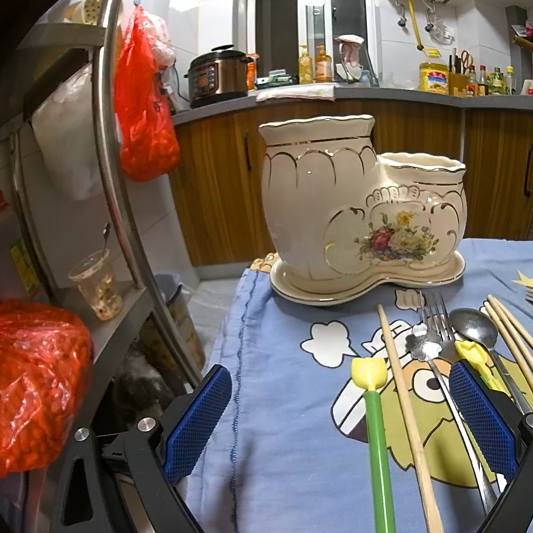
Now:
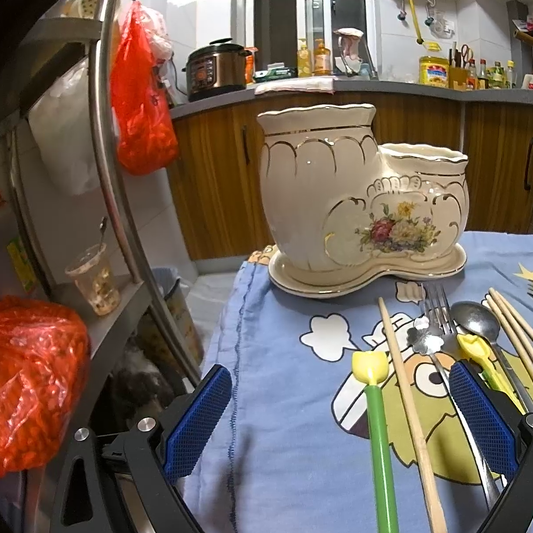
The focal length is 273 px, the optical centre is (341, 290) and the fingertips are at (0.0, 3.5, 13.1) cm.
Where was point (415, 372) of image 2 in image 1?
[413, 378]
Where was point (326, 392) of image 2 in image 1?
[326, 397]
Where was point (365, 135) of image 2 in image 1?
[364, 145]
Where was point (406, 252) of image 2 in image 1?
[405, 260]
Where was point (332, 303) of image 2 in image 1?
[332, 311]
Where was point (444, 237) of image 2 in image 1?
[442, 245]
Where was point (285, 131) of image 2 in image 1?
[286, 142]
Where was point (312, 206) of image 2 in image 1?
[312, 216]
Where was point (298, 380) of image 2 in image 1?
[299, 385]
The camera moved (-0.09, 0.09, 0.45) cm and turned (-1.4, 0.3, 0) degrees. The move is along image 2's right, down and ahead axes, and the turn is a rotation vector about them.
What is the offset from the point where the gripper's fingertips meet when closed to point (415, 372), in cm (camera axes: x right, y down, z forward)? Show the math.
In image 1: (413, 378)
Lens distortion: small
Without the rotation = (413, 378) rotated by (1.4, -0.3, 0) degrees = (411, 371)
Shift in x = 411 − 415 = -4 px, too small to triangulate
Depth ≈ 16.7 cm
Right of the camera ≈ 4.8 cm
Down from the camera ≈ 5.4 cm
From the fingertips = (right, down, depth) − fingertips = (4.8, 5.4, 16.7) − (0.0, 3.5, 13.1) = (4.8, 1.9, 3.6) cm
Would the fingertips close on that exact spot? no
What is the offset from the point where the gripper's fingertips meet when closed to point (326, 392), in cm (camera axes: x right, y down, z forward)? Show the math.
In image 1: (326, 397)
Lens distortion: small
Without the rotation = (326, 397) rotated by (1.4, -0.3, 0) degrees = (325, 389)
Shift in y = 389 − 392 = -3 px, too small to triangulate
Depth ≈ 15.7 cm
Right of the camera ≈ -0.9 cm
Down from the camera ≈ 6.2 cm
From the fingertips = (right, down, depth) − fingertips = (-0.9, 6.2, 15.7) − (0.0, 3.5, 13.1) = (-0.9, 2.7, 2.6) cm
Would the fingertips close on that exact spot? no
